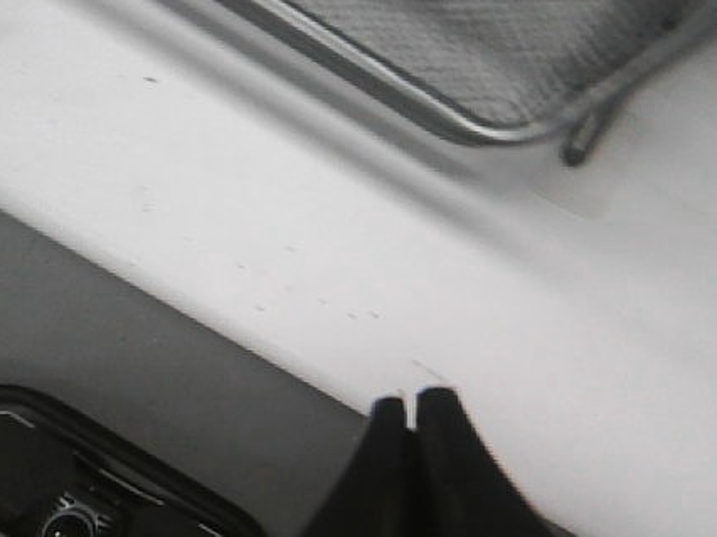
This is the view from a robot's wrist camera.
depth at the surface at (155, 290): 29.5 cm
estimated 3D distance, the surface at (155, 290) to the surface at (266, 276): 3.9 cm
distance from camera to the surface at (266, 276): 29.4 cm
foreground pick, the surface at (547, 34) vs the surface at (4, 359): The surface at (547, 34)
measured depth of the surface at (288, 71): 29.5 cm
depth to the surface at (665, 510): 29.5 cm
